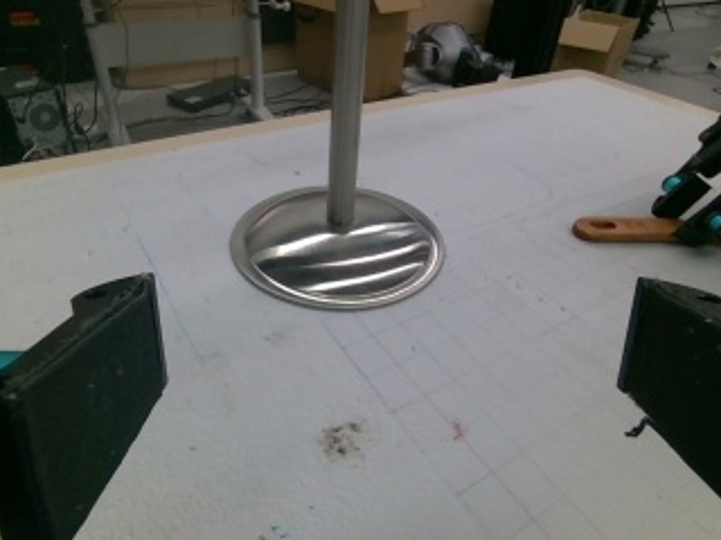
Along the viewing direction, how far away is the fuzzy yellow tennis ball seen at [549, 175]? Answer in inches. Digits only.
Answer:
Not visible.
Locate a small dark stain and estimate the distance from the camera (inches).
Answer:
[343, 439], 8.9 in
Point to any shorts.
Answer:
Shorts not visible.
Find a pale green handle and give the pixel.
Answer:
Not visible.
